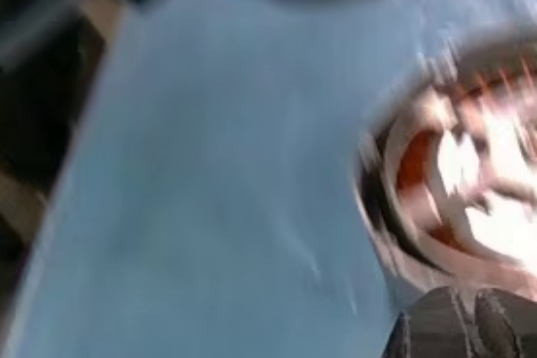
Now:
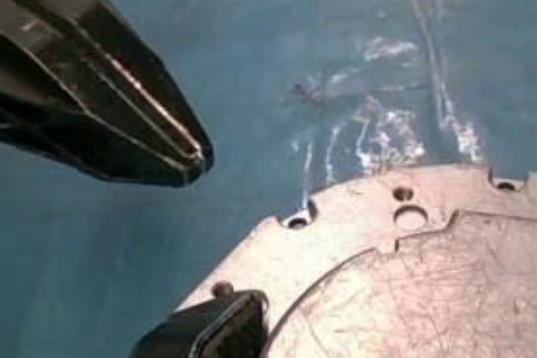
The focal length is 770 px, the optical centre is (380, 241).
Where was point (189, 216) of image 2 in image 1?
[334, 77]
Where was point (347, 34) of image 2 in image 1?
out of view
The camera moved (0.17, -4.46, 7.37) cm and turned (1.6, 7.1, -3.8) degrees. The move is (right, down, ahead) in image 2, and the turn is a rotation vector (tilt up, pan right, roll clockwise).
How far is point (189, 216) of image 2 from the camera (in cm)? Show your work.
Same point in image 1: (334, 77)
Lens distortion: small
Without the rotation = (334, 77) rotated by (-1.6, -7.1, 3.8) degrees = (248, 91)
Shift in y = 91 - 216 = -125 px
Pixels from centre = 91 - 241 = -150 px
Depth = (focal length · move down - pixels from centre · move ahead) / shift = (770 · (-4.46) - (-150) · 7.37) / (-125) = (-3434.2 - (-1105.5)) / (-125) = -2328.7 / (-125) = 18.6 cm
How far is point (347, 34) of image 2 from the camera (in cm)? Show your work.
Same point in image 1: out of view, so can't triangulate
Depth by eye ≈ 23.2 cm
